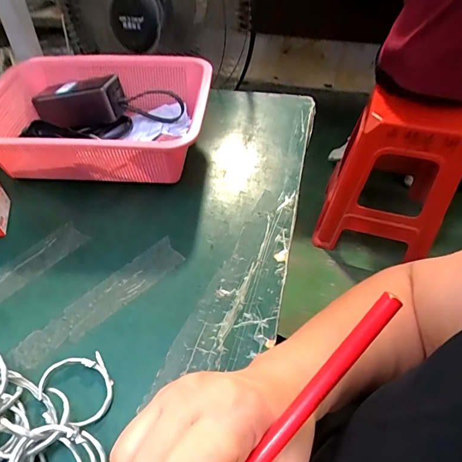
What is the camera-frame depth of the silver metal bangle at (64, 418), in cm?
33.3
